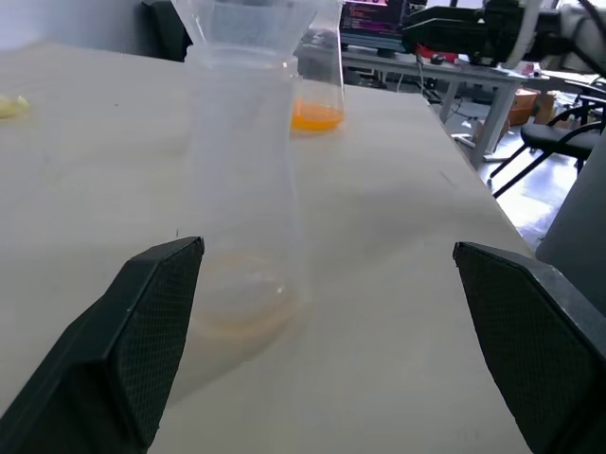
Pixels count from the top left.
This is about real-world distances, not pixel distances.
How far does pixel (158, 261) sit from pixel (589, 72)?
That's roughly 16.1 inches.
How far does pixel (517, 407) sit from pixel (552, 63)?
That's roughly 14.8 inches.
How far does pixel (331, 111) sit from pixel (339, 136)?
That's roughly 1.3 inches.
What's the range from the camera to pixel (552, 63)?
13.3 inches from the camera.
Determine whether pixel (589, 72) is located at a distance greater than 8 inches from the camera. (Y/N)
Y
